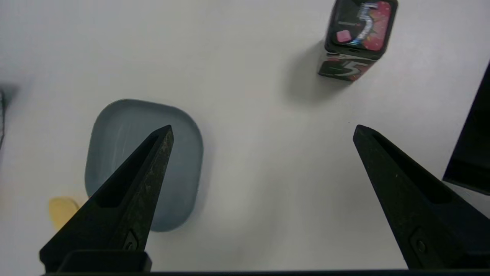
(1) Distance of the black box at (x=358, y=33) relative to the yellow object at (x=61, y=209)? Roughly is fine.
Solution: About 0.36 m.
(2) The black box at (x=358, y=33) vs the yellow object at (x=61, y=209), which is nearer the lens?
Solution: The black box.
